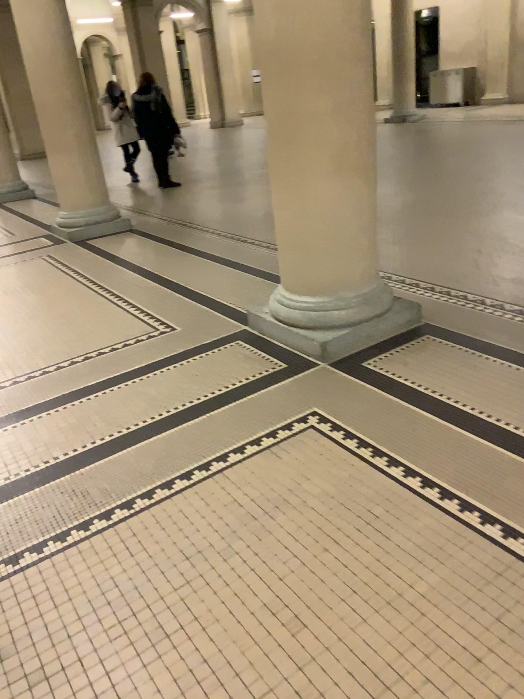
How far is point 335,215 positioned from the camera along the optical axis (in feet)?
9.51

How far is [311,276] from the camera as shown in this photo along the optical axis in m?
3.06

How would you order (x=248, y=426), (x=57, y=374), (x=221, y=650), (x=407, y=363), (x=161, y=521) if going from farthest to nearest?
(x=57, y=374)
(x=407, y=363)
(x=248, y=426)
(x=161, y=521)
(x=221, y=650)

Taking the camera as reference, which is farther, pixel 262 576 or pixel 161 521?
pixel 161 521

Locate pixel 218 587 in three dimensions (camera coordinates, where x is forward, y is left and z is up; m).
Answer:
(1.71, 0.12, -0.72)

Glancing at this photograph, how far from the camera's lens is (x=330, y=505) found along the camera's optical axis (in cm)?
198

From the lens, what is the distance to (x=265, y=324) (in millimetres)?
3471

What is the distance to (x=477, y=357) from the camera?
112 inches

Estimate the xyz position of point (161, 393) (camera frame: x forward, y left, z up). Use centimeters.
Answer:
(286, 49, -25)

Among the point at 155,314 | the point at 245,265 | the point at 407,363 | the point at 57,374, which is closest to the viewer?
the point at 407,363

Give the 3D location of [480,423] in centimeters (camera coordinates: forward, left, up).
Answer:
(231, -88, -32)

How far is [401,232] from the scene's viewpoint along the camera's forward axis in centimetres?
493

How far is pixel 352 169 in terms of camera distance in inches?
111

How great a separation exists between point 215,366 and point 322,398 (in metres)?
0.69

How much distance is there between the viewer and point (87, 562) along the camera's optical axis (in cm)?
186

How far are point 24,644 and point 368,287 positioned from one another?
7.71 feet

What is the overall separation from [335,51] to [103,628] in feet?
8.02

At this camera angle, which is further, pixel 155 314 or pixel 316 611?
pixel 155 314

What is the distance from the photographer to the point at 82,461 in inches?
93.7

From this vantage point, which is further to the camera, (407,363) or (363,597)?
(407,363)

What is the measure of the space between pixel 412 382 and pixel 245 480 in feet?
3.18

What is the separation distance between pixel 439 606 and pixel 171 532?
2.85 feet

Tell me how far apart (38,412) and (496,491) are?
2.06 metres
